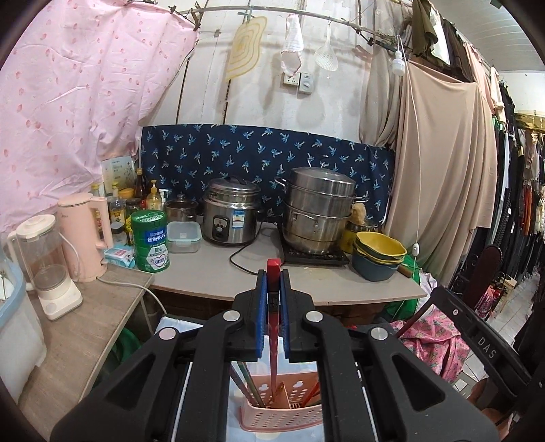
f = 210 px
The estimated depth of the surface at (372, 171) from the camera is 1.030 metres.
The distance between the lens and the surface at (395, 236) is 1.073 metres.
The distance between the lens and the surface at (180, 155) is 0.997 metres.
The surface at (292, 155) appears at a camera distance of 1.030 metres.
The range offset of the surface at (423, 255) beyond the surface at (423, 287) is 0.293 metres.
